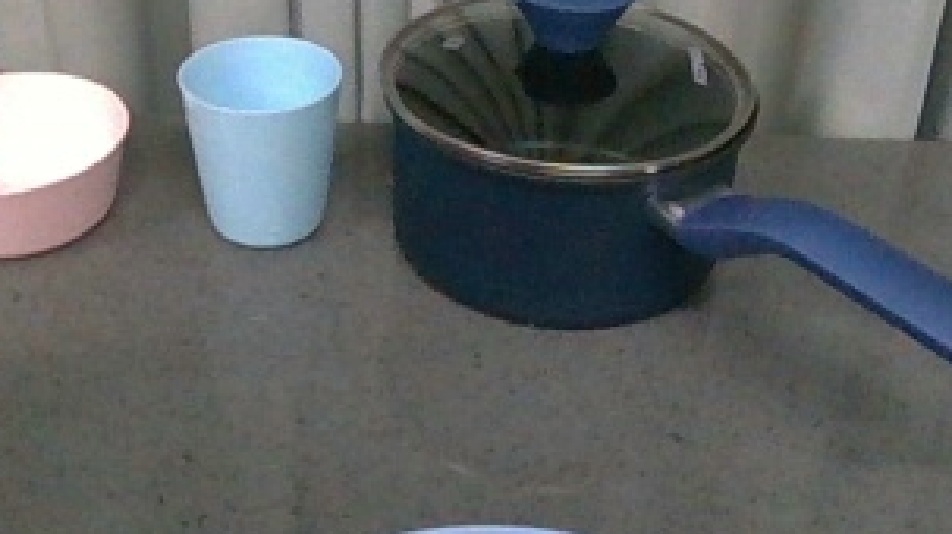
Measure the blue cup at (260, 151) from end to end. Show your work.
Physical size ~ 11.0 cm
Endpoints: (260, 36), (260, 246)
Apparent size = 246 - 36 = 210 px
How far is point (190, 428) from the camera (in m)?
0.499
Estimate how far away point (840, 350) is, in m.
0.547
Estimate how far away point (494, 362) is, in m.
0.536
